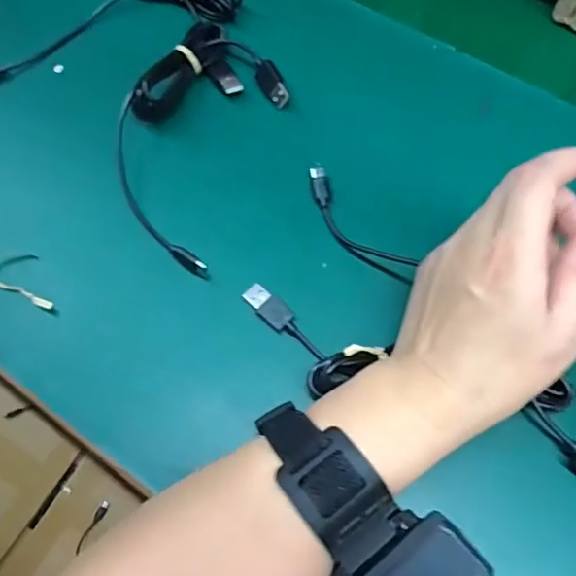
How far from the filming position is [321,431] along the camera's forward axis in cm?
23.8

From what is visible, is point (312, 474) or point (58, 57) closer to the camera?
point (312, 474)

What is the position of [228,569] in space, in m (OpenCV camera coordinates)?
(-0.024, 0.112, 0.218)

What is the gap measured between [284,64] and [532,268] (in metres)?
0.225

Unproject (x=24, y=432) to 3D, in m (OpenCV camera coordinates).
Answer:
(-0.367, 0.202, 0.758)

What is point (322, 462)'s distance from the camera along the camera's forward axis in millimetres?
226

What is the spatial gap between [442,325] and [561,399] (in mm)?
86

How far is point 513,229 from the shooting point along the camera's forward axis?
0.234m

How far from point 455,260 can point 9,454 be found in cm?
71.7

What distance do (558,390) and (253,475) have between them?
6.27 inches

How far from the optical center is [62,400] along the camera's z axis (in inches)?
13.02

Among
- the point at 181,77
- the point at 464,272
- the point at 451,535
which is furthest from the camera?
the point at 181,77

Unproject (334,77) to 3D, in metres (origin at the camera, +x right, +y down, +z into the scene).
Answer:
(0.030, -0.139, 0.371)

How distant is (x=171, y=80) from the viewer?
369 millimetres

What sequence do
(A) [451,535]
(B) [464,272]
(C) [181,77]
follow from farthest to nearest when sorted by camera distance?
(C) [181,77], (B) [464,272], (A) [451,535]

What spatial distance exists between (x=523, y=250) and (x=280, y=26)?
25.4 cm

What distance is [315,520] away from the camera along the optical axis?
22.2 centimetres

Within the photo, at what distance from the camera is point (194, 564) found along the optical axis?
0.701 ft

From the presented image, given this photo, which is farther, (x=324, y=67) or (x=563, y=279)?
(x=324, y=67)

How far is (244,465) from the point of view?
23.7 cm

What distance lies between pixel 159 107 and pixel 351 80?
0.128m

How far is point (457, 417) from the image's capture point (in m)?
0.233
